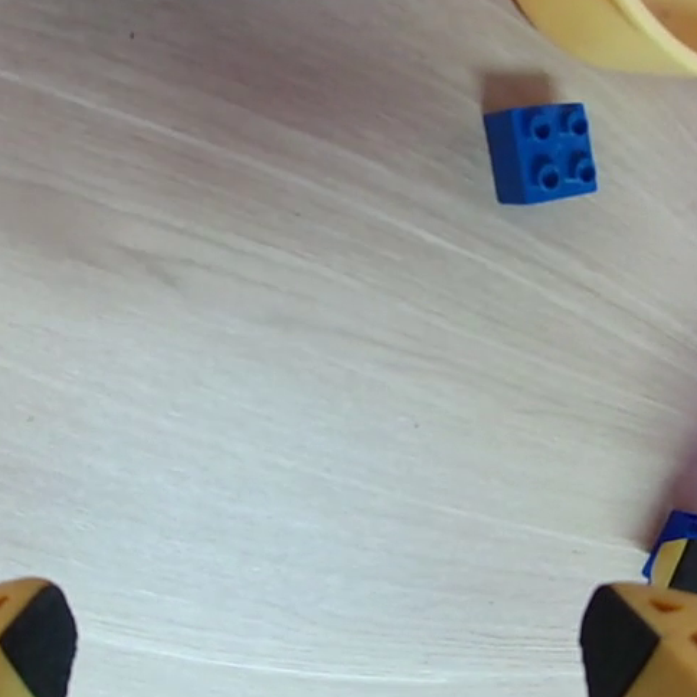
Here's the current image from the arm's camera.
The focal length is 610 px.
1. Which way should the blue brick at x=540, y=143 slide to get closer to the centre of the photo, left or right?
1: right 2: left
2: left
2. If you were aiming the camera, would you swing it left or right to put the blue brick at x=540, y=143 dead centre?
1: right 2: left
1: right
